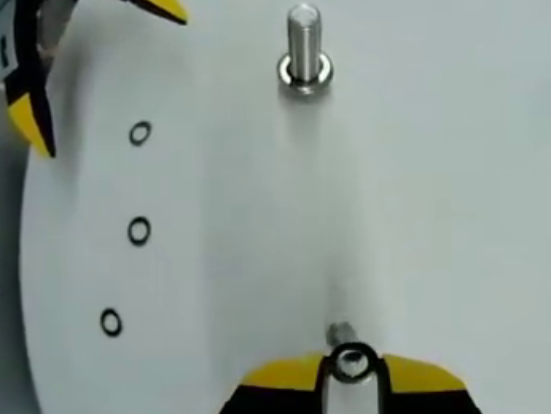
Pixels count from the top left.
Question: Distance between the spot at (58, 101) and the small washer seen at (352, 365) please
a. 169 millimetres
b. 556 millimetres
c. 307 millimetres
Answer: c. 307 millimetres

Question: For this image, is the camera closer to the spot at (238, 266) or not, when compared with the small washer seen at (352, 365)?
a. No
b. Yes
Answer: a. No

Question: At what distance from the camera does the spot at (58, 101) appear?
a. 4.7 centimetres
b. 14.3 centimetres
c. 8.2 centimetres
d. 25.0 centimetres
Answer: d. 25.0 centimetres

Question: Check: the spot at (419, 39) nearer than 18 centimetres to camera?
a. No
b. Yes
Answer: a. No

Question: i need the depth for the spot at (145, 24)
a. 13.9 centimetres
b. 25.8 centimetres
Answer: b. 25.8 centimetres

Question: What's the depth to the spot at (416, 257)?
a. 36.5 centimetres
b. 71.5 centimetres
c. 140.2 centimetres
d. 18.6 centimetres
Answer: d. 18.6 centimetres

